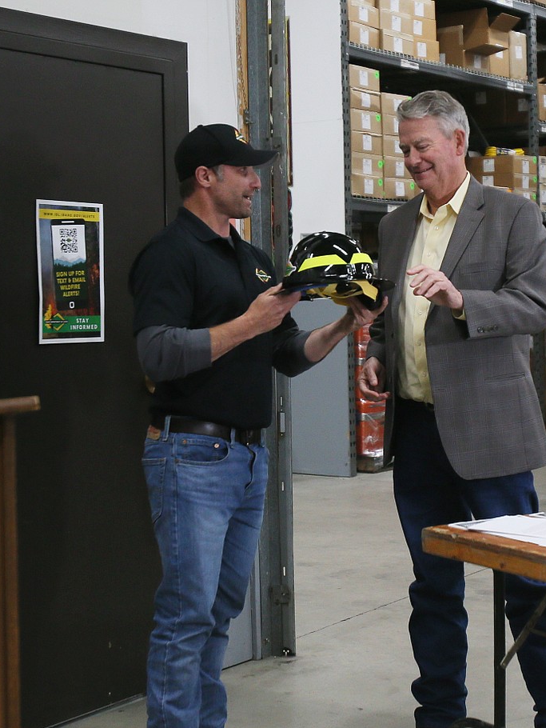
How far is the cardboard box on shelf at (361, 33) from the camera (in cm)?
696.1
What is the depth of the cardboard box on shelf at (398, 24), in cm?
722.3
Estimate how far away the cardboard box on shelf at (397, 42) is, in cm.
720.3
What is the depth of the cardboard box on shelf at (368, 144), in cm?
695.3
